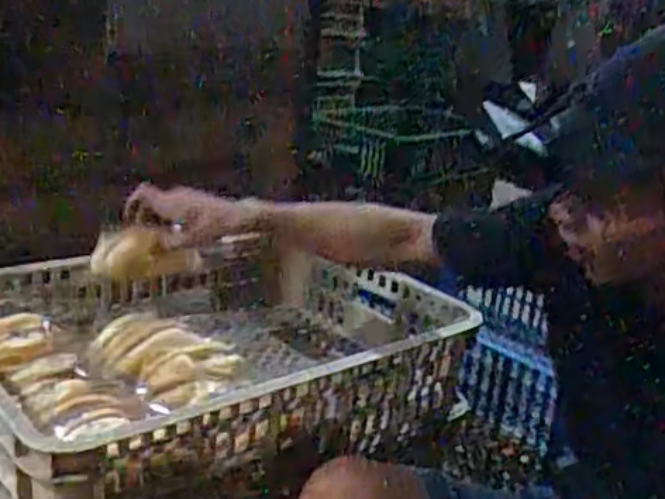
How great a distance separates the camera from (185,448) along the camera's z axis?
2.561ft

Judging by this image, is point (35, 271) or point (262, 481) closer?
point (262, 481)

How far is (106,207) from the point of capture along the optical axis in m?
1.092

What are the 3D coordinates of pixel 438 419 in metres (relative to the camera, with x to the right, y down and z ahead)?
(0.143, 0.228, 1.073)

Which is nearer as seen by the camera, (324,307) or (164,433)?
(164,433)

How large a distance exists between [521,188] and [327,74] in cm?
32.3

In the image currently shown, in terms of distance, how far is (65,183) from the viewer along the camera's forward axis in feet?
3.468

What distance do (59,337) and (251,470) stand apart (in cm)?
33.5

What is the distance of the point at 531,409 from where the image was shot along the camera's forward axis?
1259 millimetres

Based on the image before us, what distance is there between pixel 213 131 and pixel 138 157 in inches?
5.73

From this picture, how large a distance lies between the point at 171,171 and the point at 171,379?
0.262 meters

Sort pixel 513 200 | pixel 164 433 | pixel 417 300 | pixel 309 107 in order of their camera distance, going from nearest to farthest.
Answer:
pixel 164 433
pixel 309 107
pixel 513 200
pixel 417 300

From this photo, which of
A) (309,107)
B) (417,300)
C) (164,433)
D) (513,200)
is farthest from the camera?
(417,300)

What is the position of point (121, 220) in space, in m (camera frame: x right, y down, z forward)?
(-0.286, -0.039, 1.079)

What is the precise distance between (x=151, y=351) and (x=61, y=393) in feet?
0.513

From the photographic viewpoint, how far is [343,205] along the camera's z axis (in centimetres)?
104.9

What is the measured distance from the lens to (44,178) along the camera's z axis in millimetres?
1044

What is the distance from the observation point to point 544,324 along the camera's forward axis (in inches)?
44.52

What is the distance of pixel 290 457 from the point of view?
87.7 cm

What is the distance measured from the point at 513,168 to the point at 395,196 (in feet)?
0.516

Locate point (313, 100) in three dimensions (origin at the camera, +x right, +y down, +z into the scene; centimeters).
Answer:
(-2.0, -15.7, 84.4)

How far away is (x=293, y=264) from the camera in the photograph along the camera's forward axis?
1.146m

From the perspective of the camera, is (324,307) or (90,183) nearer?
(90,183)
